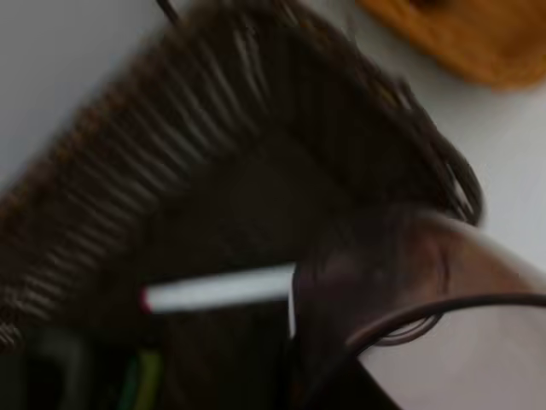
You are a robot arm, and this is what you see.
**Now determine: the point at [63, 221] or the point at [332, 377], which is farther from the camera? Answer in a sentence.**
The point at [63, 221] is deeper.

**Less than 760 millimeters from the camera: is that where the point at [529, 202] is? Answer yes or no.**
yes

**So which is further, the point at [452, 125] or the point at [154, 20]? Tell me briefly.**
Looks like the point at [154, 20].

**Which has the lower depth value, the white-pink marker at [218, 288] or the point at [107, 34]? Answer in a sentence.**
The white-pink marker at [218, 288] is nearer.

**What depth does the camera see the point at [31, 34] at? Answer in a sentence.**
I'd say 416 millimeters.

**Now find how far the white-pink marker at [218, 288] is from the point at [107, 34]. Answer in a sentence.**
That's roughly 216 millimeters.

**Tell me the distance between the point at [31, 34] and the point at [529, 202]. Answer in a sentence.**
My estimate is 387 millimeters.

